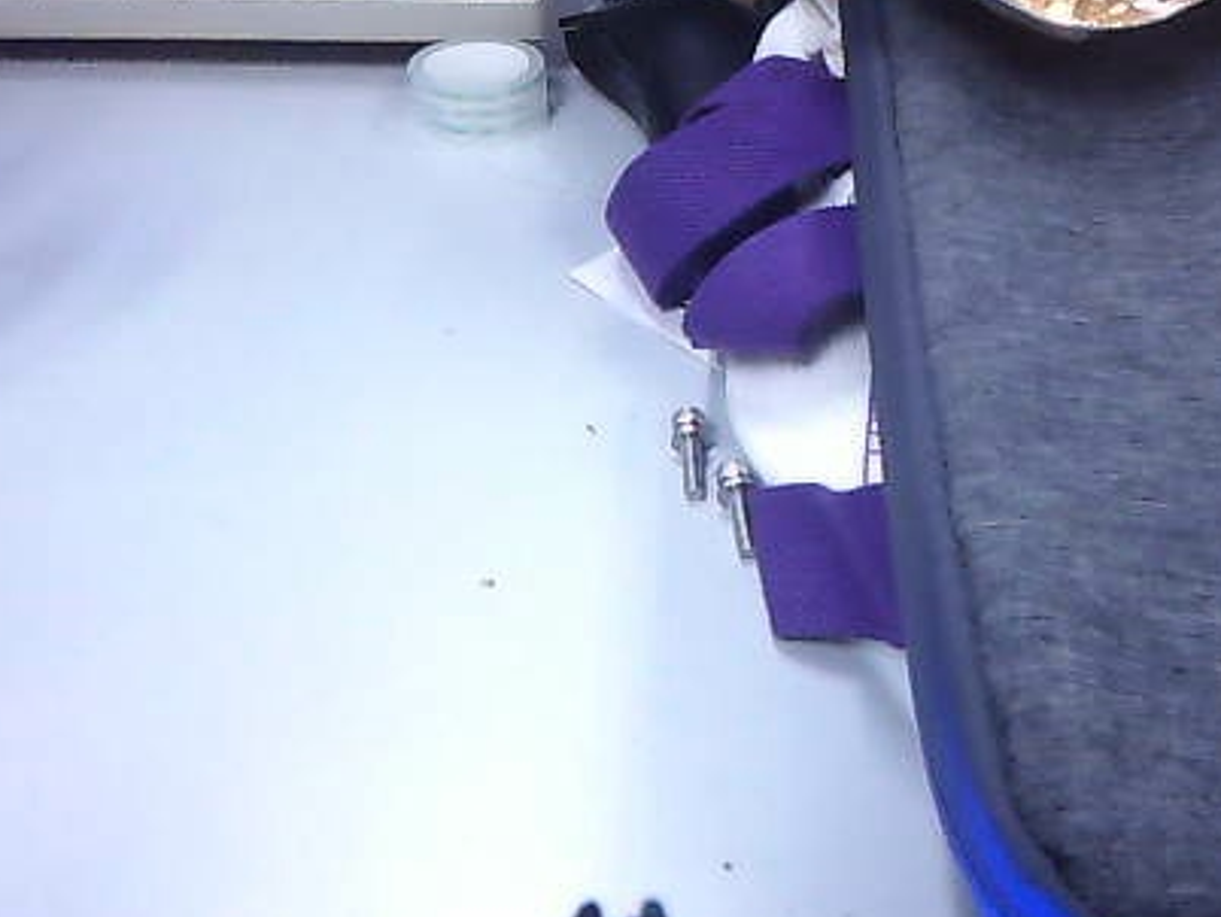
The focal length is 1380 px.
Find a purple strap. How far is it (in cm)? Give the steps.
Location: (821, 538)
Endpoints: (813, 486), (836, 639)
Size in the image = sqrt((836 - 813)^2 + (639 - 486)^2) = 155 px
Actual size: about 3.2 cm
Depth = focal length * actual size / size in the image = 1380 * 3.2 / 155 = 28.5 cm
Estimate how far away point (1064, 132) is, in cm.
31.6
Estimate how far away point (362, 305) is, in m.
0.386
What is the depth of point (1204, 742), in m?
0.186
